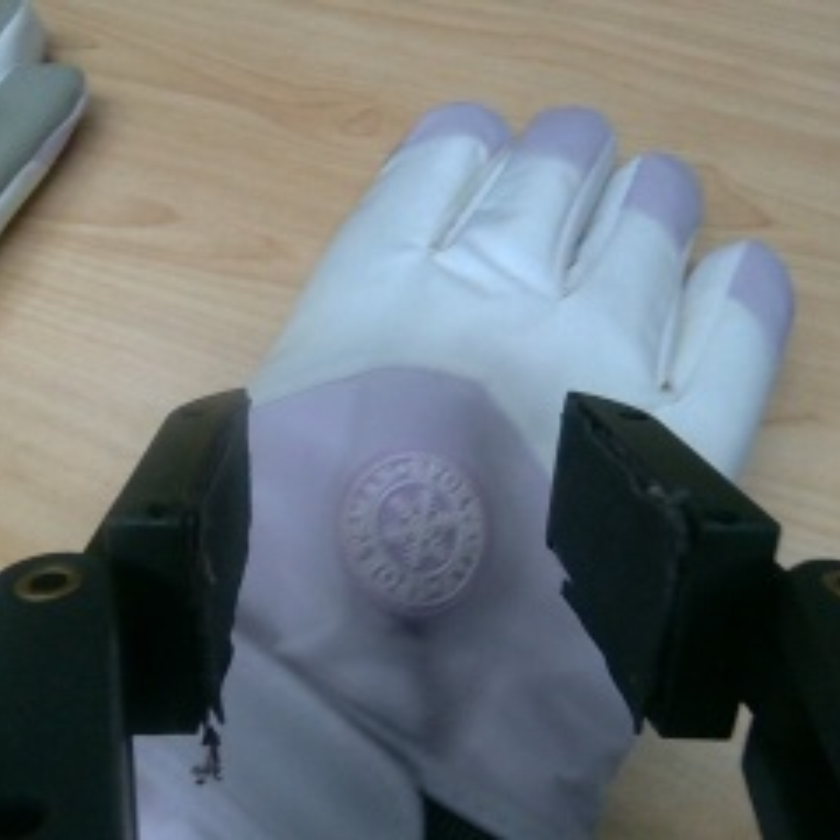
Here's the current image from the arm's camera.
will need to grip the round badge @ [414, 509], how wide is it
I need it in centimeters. 2.5
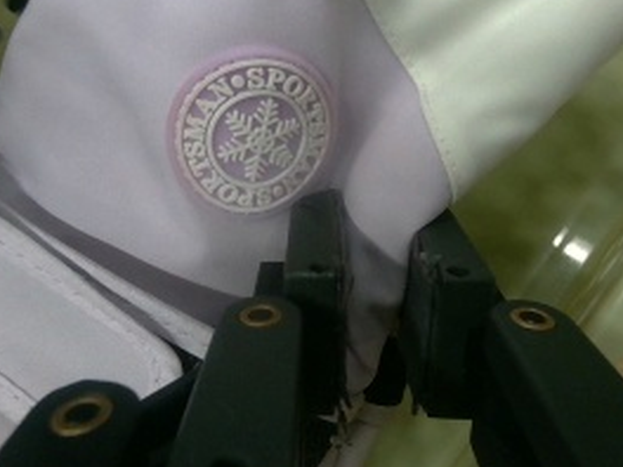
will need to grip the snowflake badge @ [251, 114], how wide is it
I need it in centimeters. 2.8
